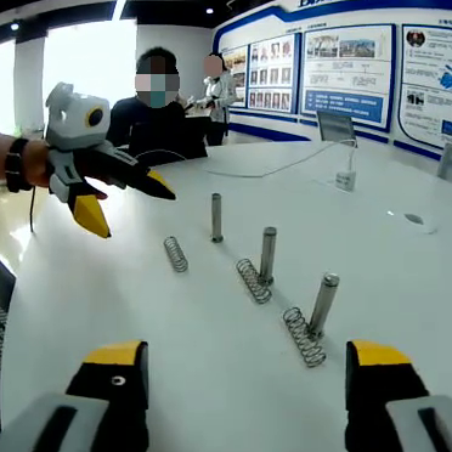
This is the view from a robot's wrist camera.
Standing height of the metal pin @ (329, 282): 5.9 centimeters
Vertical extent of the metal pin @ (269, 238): 5.7 centimeters
